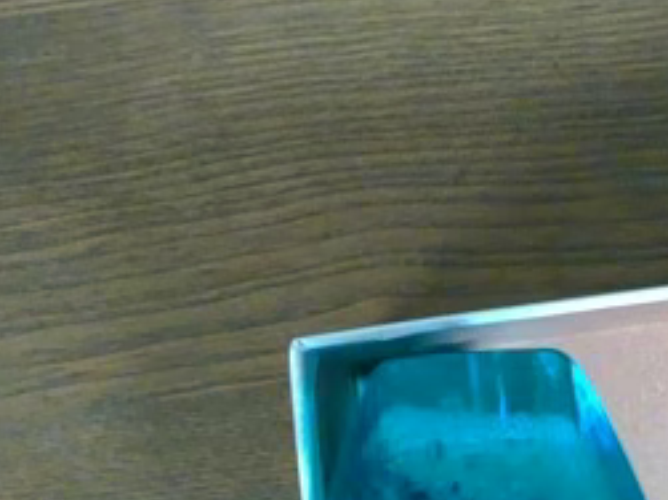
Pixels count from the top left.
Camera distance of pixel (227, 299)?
approx. 22.5 centimeters
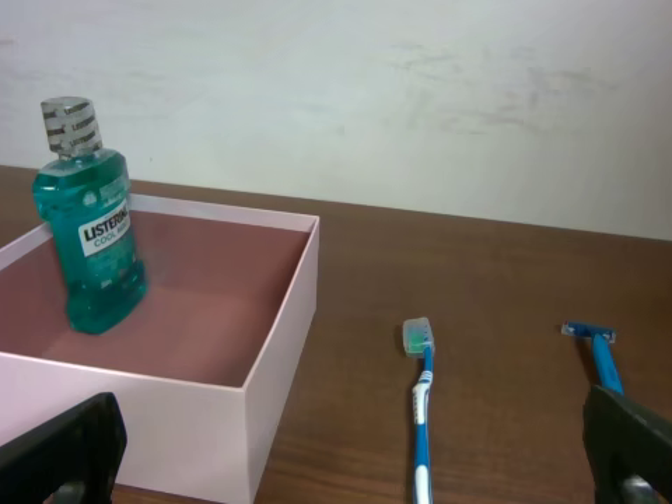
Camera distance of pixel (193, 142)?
approx. 62.5 centimeters
